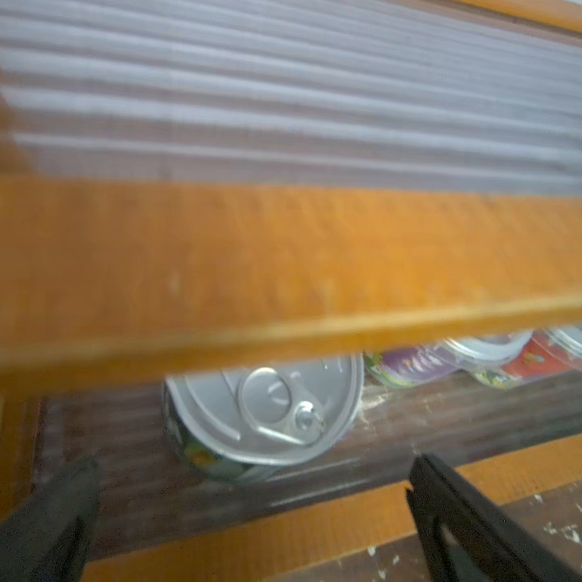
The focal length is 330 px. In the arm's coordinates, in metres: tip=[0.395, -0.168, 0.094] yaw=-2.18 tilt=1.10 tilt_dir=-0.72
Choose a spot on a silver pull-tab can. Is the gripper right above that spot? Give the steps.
Silver pull-tab can: at (265, 412)
Where the gripper would land: (251, 472)
Error right in the image ≈ 0.006 m
Error up in the image ≈ 0.016 m
Image right, in the arm's axes = (cos(yaw), sin(yaw)) = (cos(-2.18), sin(-2.18)) = (-0.572, -0.820)
Image up, in the arm's axes = (-sin(yaw), cos(yaw)) = (0.820, -0.572)
Move = error right × image right + error up × image up = 0.006 × (-0.572, -0.820) + 0.016 × (0.820, -0.572) = (0.010, -0.014) m
Target = tip + move = (0.395, -0.168) + (0.010, -0.014) = (0.405, -0.182) m
Length of the move = √(0.010² + (-0.014)²) = 0.017 m
Lined up (within 0.02 m)? 0.017 < 0.02, so yes
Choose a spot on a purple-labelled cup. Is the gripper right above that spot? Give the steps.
Purple-labelled cup: at (411, 363)
Where the gripper would land: (251, 472)
Error right in the image ≈ 0.088 m
Error up in the image ≈ 0.052 m
Image right, in the arm's axes = (cos(yaw), sin(yaw)) = (cos(-2.18), sin(-2.18)) = (-0.572, -0.820)
Image up, in the arm's axes = (-sin(yaw), cos(yaw)) = (0.820, -0.572)
Move = error right × image right + error up × image up = 0.088 × (-0.572, -0.820) + 0.052 × (0.820, -0.572) = (-0.008, -0.102) m
Target = tip + move = (0.395, -0.168) + (-0.008, -0.102) = (0.387, -0.270) m
Length of the move = √((-0.008)² + (-0.102)²) = 0.102 m
Lined up (within 0.02 m)? 0.102 ≥ 0.02, so no
